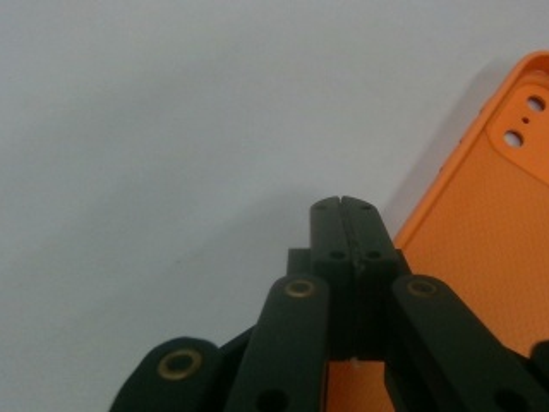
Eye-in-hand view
distance camera the spot at column 172, row 246
Use inches. Digits only. -> 4.8
please estimate depth for the spot at column 33, row 284
Use inches. Digits only. -> 4.6
How far from the camera would you say the case located at column 541, row 224 is? Use inches. Digits only. -> 4.9
The spot at column 230, row 110: more than 10 inches from the lens or not? -> no
I want to know how far the spot at column 126, row 165 is from the camera. Use inches. Digits only. -> 5.2
For this image, determine the depth of the spot at column 546, row 236. Use inches. Digits only. -> 4.8
For this image, is the spot at column 60, row 371 less than 2.8 inches away from the camera? -> no
What depth would a depth sensor at the camera report for the spot at column 390, row 273? Use inches. Digits only. -> 2.9
